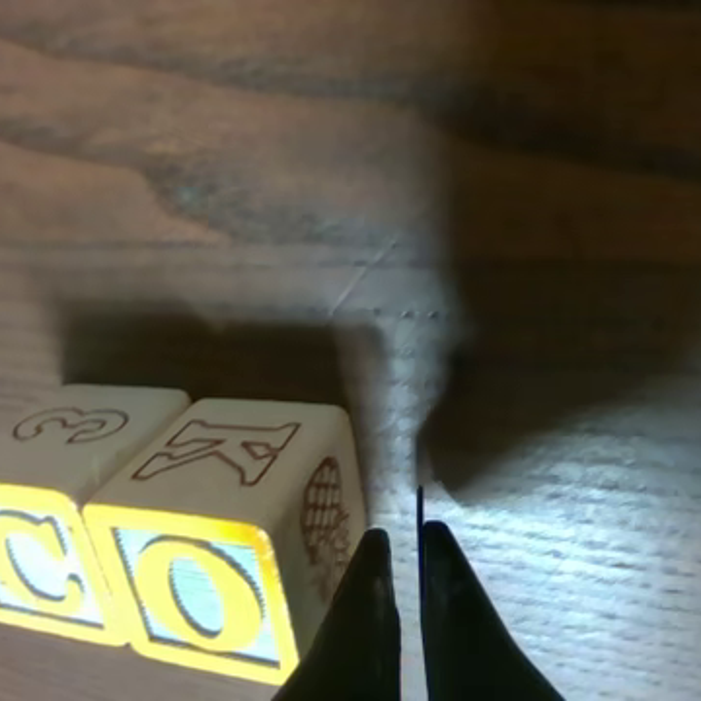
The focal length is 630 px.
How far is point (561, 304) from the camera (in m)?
0.087
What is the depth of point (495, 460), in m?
0.100
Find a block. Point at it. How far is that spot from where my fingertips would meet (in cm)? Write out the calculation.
Where the fingertips would meet: at (387, 579), depth ≈ 9.5 cm
Block: at (12, 487), depth ≈ 9.1 cm
Forward = object depth − fingertip depth = 9.1 − 9.5 = -0.4 cm
Right of the fingertips ≈ -5.4 cm
Down from the fingertips ≈ -1.5 cm
Distance = √(forward² + right² + down²) = √((-0.4)² + (-5.4)² + (-1.5)²) = 5.6 cm
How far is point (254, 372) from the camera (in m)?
0.107
